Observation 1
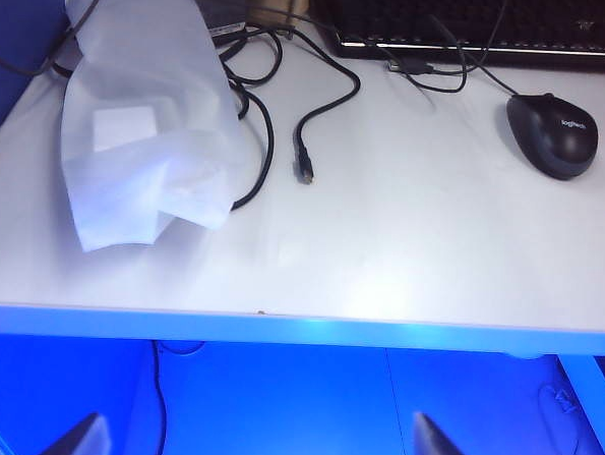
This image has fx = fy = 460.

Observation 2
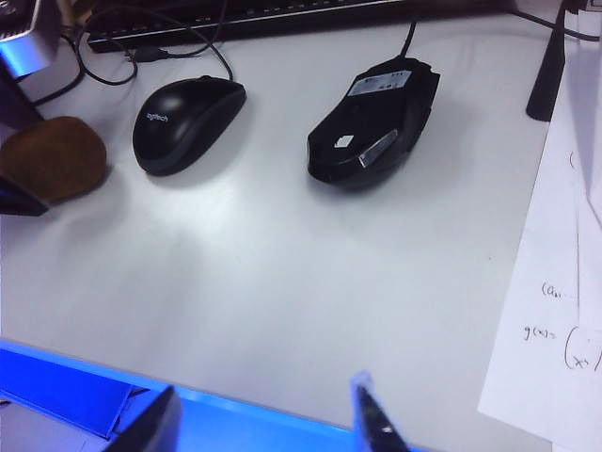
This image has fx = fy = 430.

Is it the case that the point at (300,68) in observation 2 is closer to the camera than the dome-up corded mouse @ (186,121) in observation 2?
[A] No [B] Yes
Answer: [A] No
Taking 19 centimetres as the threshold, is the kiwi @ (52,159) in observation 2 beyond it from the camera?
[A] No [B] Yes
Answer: [B] Yes
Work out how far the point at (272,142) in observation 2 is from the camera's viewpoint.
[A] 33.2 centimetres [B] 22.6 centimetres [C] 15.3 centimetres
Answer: [A] 33.2 centimetres
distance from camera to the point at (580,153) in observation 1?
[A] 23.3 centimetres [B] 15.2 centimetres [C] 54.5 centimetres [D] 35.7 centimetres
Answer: [D] 35.7 centimetres
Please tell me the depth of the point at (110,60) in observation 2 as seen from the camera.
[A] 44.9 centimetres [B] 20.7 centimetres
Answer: [A] 44.9 centimetres
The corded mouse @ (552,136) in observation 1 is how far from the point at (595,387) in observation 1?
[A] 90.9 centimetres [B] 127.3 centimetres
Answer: [A] 90.9 centimetres
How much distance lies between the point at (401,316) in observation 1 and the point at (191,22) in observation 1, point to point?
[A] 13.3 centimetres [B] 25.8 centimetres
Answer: [B] 25.8 centimetres
